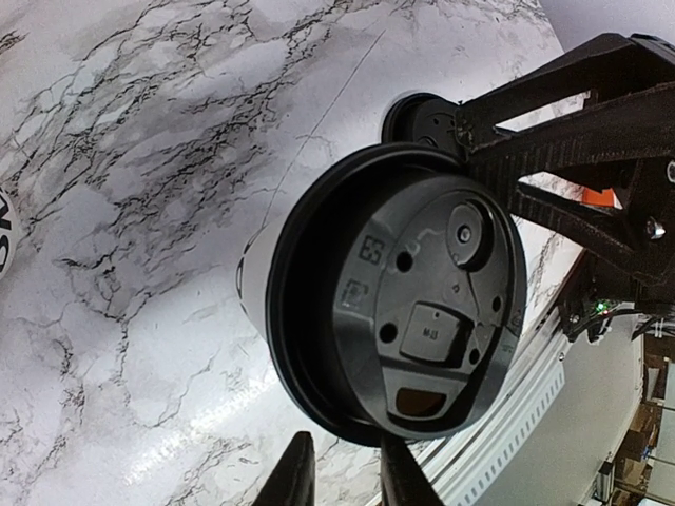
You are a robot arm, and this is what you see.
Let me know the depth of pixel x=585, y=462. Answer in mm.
roughly 446 mm
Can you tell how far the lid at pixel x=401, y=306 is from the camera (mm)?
roughly 82 mm
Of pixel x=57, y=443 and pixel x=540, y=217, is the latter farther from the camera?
no
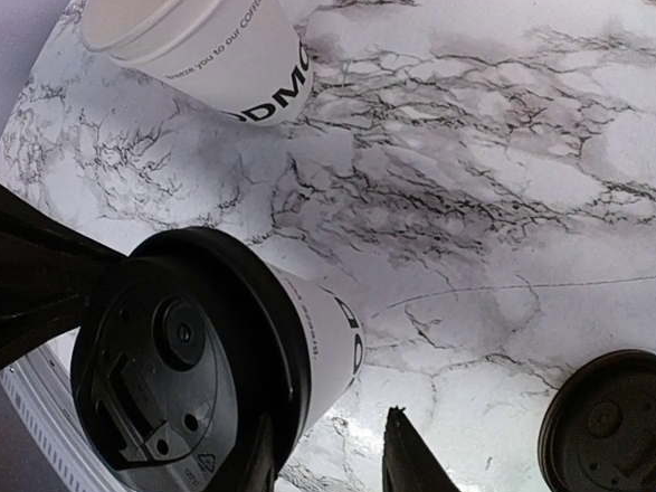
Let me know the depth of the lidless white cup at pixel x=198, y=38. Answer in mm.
roughly 138 mm
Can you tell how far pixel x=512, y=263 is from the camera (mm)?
roughly 179 mm
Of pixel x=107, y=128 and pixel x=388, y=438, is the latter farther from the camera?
no
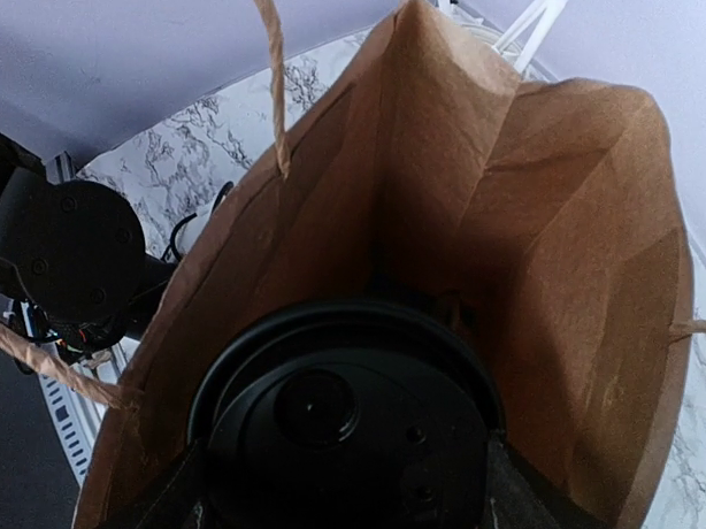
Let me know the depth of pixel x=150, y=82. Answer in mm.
roughly 477 mm
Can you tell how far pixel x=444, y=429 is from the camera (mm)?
roughly 89 mm
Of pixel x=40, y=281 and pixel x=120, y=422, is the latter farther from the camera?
no
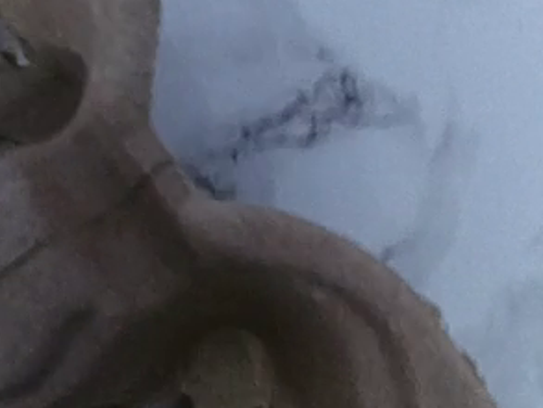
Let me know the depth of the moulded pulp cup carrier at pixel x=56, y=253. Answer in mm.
roughly 88 mm
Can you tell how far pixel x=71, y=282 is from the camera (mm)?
roughly 88 mm
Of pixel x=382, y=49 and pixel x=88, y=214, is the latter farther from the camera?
no
